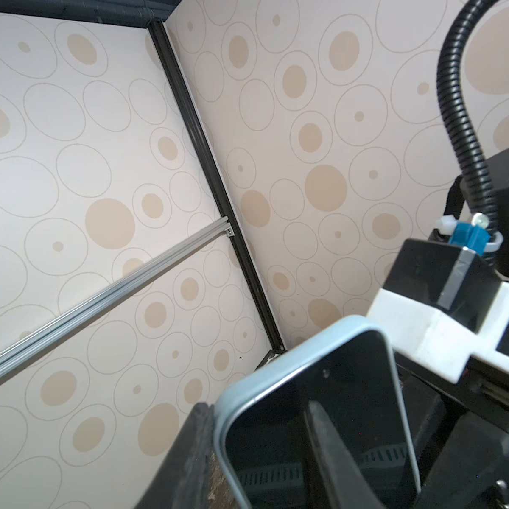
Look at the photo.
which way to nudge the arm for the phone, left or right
right

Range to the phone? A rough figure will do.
10 cm

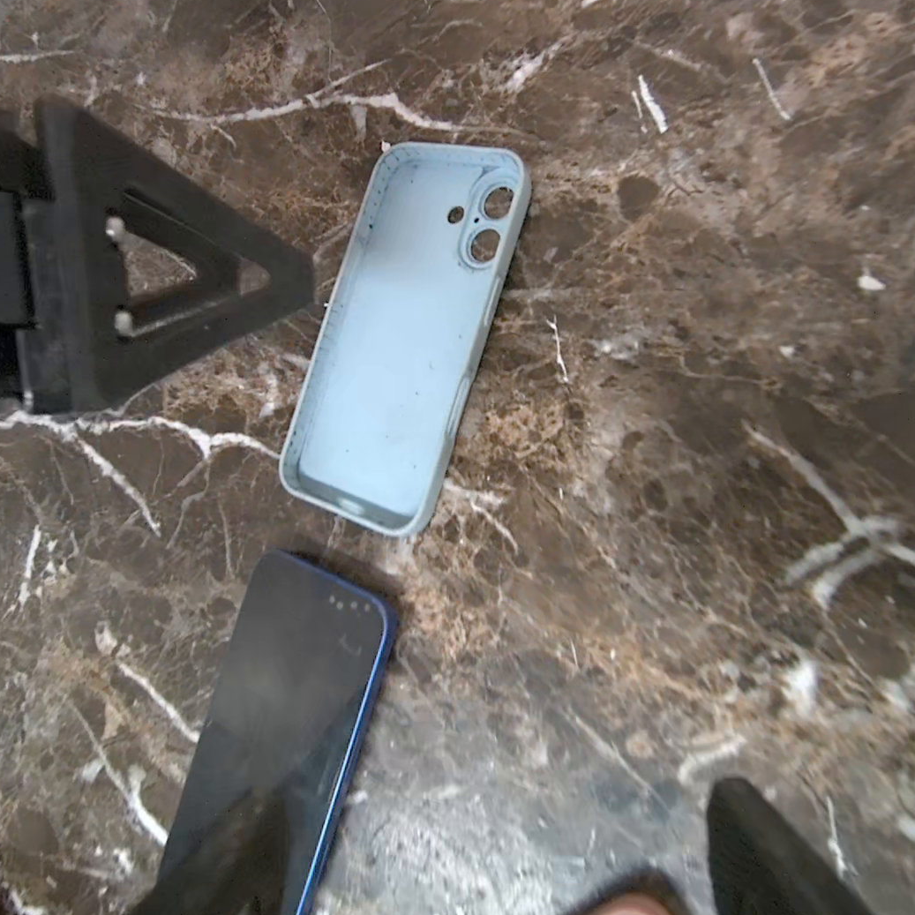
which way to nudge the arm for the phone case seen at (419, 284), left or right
left

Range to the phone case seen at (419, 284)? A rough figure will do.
25 cm

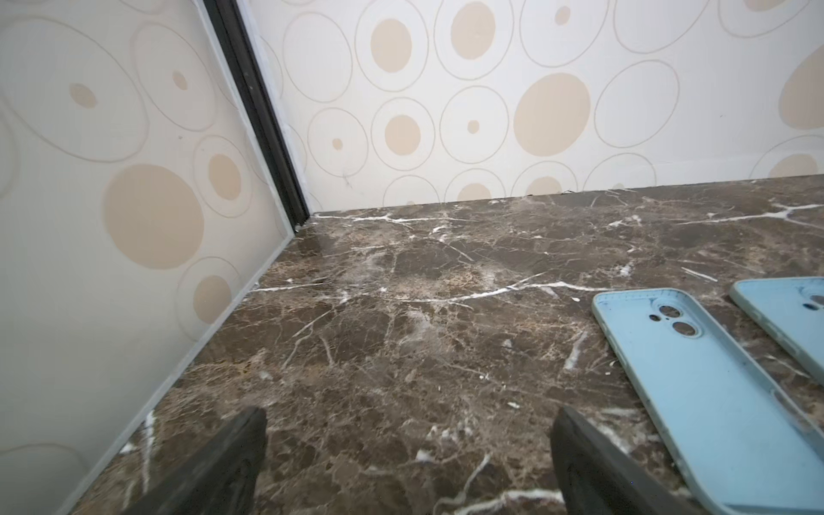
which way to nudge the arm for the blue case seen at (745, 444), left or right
right

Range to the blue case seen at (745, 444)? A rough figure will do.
16 cm

